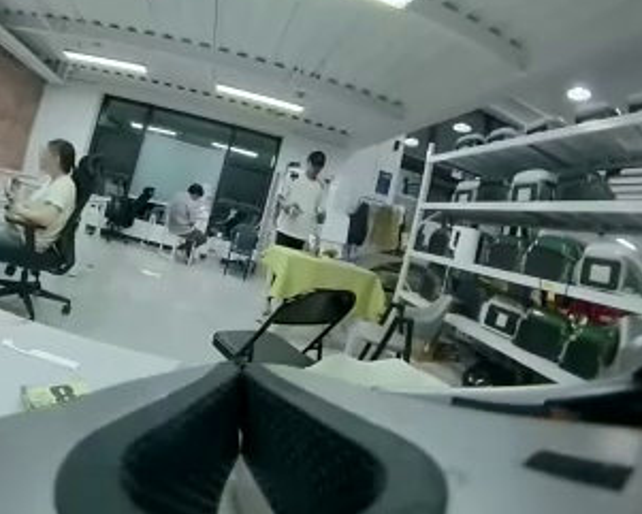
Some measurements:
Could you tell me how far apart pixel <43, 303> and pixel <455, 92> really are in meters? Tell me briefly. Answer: The distance is about 4.40 m.
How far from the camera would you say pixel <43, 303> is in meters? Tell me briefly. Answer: Somewhere near 1.76 m.
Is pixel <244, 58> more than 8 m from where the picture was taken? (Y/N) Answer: N
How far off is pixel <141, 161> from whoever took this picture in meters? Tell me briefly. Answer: About 4.36 m.
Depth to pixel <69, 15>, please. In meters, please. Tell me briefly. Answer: 2.48 m.
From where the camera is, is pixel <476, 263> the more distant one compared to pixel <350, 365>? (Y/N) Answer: Y
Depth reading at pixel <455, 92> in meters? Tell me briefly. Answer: Approximately 3.34 m.
